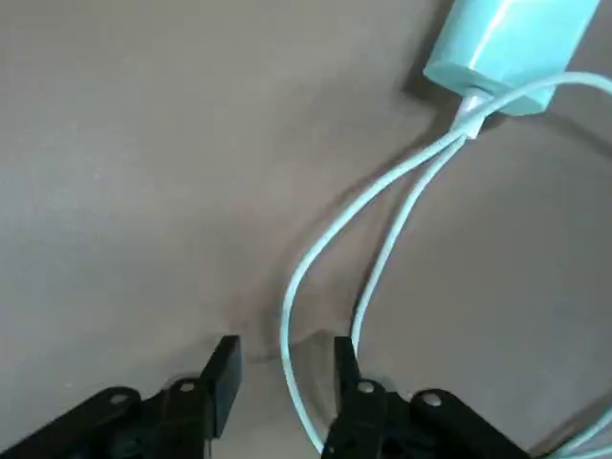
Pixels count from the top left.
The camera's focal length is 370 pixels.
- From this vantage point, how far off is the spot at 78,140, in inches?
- 5.6 inches.
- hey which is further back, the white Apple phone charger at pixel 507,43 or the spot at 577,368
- Looks like the spot at 577,368.
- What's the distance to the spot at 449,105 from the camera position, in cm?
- Maybe 14.8 centimeters.
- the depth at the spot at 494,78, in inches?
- Close to 4.8 inches.
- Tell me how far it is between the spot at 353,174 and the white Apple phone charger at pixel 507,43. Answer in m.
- Estimated: 0.068 meters.
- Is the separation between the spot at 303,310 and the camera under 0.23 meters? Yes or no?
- yes
